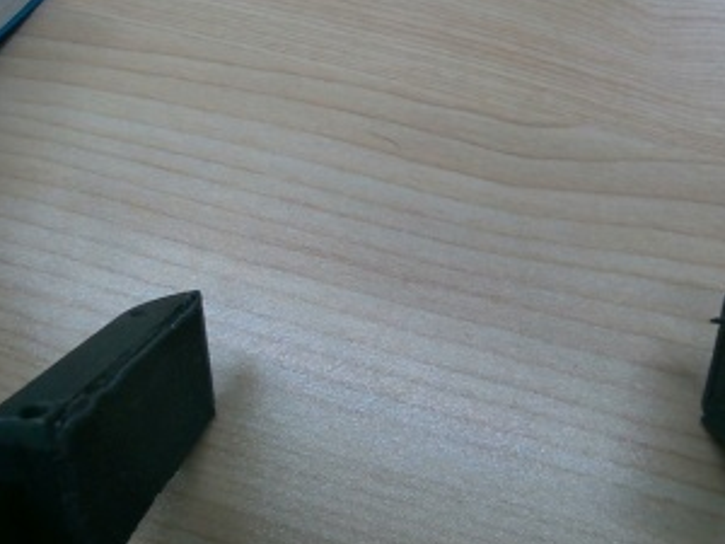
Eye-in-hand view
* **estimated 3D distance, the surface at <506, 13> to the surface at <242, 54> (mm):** 73
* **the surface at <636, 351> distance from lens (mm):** 97
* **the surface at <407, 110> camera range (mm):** 130
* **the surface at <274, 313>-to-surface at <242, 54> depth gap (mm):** 36
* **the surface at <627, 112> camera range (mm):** 124
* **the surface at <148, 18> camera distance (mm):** 153
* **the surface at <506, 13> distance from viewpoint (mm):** 144
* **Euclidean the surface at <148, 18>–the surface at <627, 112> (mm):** 132
